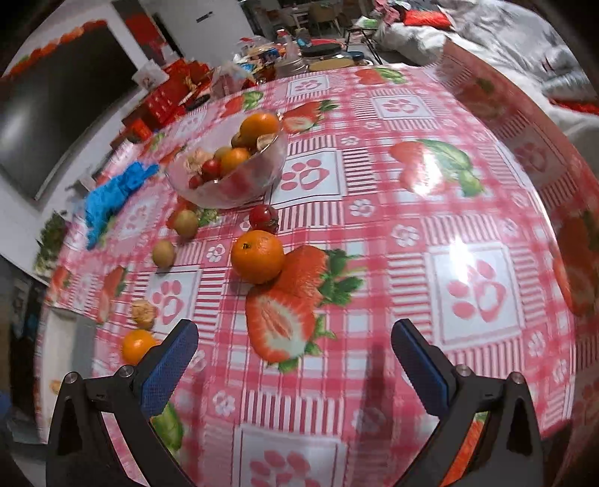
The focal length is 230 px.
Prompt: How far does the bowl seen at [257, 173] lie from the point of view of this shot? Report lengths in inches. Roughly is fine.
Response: 7in

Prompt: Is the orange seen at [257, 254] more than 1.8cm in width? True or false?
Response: True

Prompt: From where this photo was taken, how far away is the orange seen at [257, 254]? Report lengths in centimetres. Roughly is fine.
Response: 15cm

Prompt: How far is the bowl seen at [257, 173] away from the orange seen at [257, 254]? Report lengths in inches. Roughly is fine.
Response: 3in

